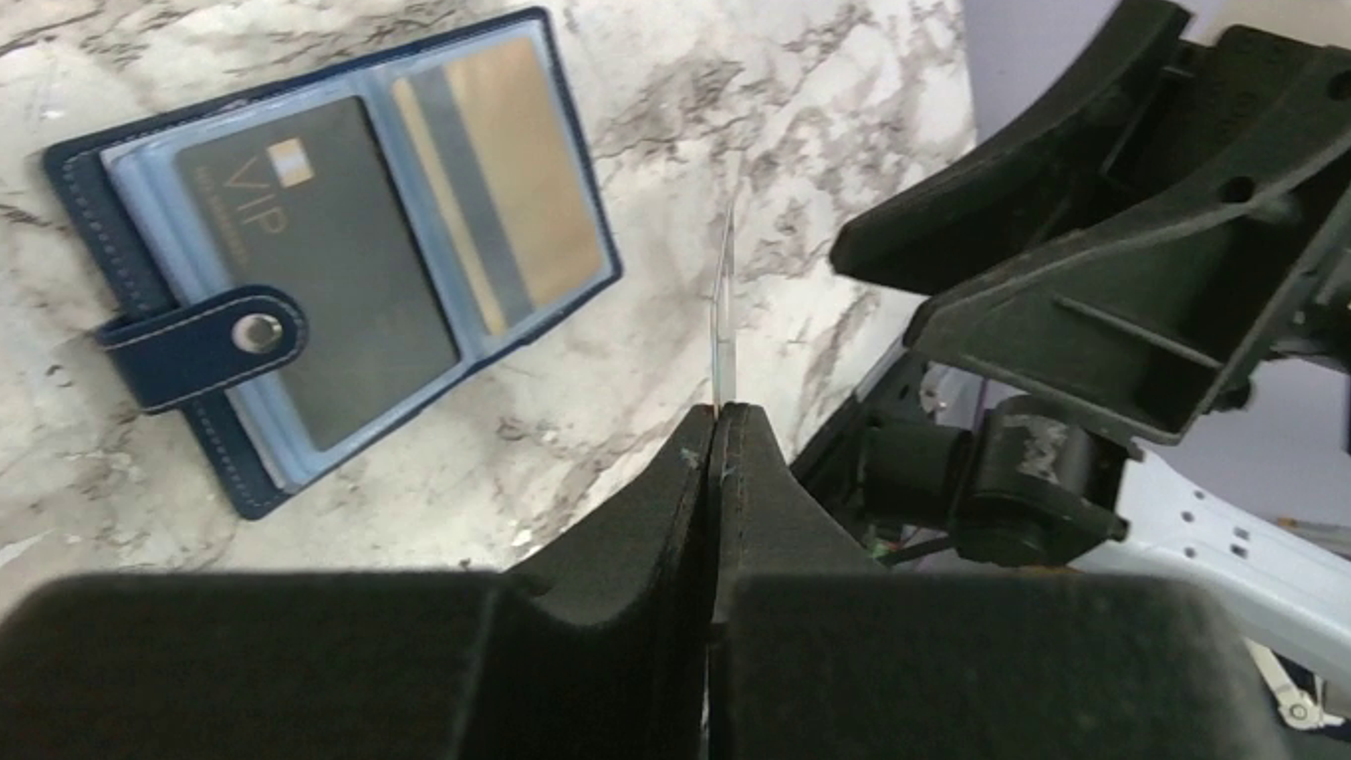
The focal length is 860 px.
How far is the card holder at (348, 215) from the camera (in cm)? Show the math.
Real size ≈ 9.9 cm
Opposite edges: (291, 80), (396, 425)
Apparent size = √((396 − 291)² + (425 − 80)²) = 361 px
Depth = focal length × real size / apparent size = 860 × 9.9 / 361 = 23.6 cm
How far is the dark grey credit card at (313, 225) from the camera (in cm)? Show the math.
Real size ≈ 8.4 cm
Opposite edges: (263, 123), (400, 400)
Apparent size = √((400 − 263)² + (400 − 123)²) = 309 px
Depth = focal length × real size / apparent size = 860 × 8.4 / 309 = 23.4 cm
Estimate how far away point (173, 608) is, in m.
0.033
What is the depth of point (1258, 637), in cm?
44.4
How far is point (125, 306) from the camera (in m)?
0.199
